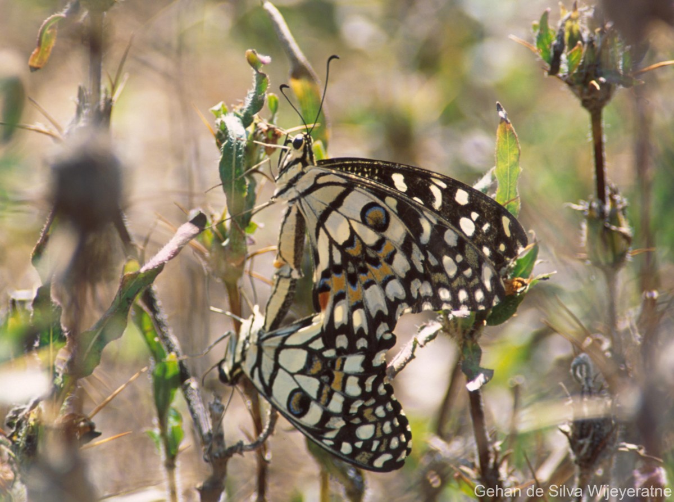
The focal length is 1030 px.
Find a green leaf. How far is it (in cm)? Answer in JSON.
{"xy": [122, 307], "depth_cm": 16.8}
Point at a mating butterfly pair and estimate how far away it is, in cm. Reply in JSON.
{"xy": [364, 292], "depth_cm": 19.9}
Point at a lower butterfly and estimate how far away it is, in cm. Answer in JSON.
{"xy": [323, 390], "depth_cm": 20.2}
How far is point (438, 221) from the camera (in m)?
0.189
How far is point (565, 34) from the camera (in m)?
0.182
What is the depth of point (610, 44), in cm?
18.1
